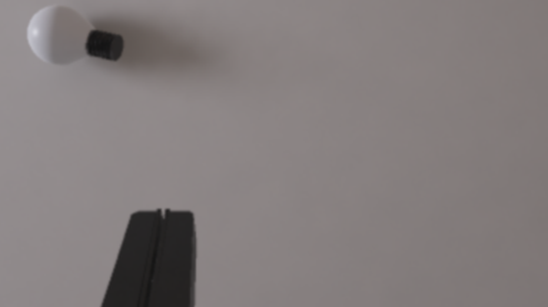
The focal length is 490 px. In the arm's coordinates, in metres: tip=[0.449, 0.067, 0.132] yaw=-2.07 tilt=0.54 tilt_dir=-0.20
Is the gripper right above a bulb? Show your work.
Bulb: pixel (70, 37)
Going straight down, the gripper lands at: (249, 137)
Error right in the picture ≈ -0.071 m
Error up in the picture ≈ 0.044 m
Picture right, in the arm's axes = (cos(yaw), sin(yaw)) = (cos(-2.07), sin(-2.07)) = (-0.479, -0.878)
Picture up, in the arm's axes = (-sin(yaw), cos(yaw)) = (0.878, -0.479)
Move = error right × picture right + error up × picture up = -0.071 × (-0.479, -0.878) + 0.044 × (0.878, -0.479) = (0.073, 0.041) m
Target = tip + move = (0.449, 0.067) + (0.073, 0.041) = (0.522, 0.108) m
Distance to move = √(0.073² + 0.041²) = 0.084 m
Lined up (within 0.02 m)? 0.084 ≥ 0.02, so no
